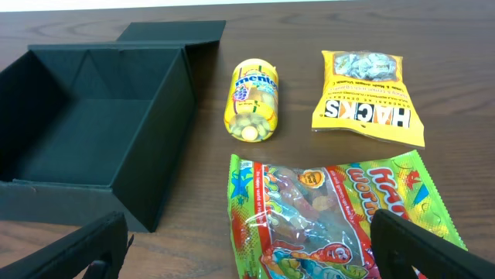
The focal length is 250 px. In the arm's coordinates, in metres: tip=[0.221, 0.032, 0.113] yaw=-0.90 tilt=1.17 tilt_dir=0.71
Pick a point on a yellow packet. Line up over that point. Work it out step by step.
Yellow packet: at (365, 105)
Going straight down, the gripper lands: below the picture
Offset right in the picture ≈ 0.129 m
Offset up in the picture ≈ 0.186 m
Picture right, in the arm's axes = (cos(yaw), sin(yaw)) = (cos(-0.90), sin(-0.90)) = (0.622, -0.783)
Picture up, in the arm's axes = (-sin(yaw), cos(yaw)) = (0.783, 0.622)
Move = offset right × picture right + offset up × picture up = 0.129 × (0.622, -0.783) + 0.186 × (0.783, 0.622) = (0.226, 0.015) m
Goal = tip + move = (0.221, 0.032) + (0.226, 0.015) = (0.447, 0.047) m
Length of the move = √(0.226² + 0.015²) = 0.226 m
Lined up before the move (within 0.02 m)? 0.226 ≥ 0.02, so no
